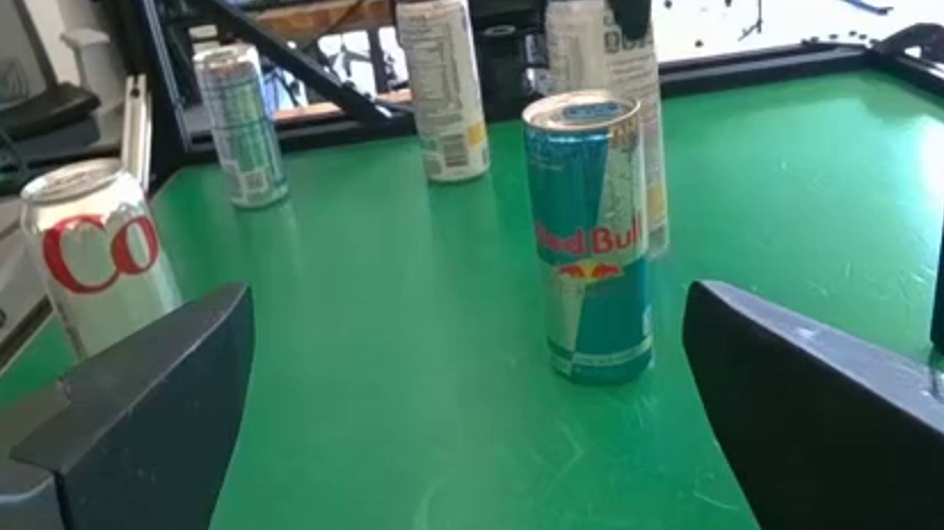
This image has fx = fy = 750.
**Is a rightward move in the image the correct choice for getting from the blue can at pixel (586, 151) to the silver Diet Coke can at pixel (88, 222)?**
no

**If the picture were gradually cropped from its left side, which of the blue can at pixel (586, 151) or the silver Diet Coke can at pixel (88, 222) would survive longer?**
the blue can

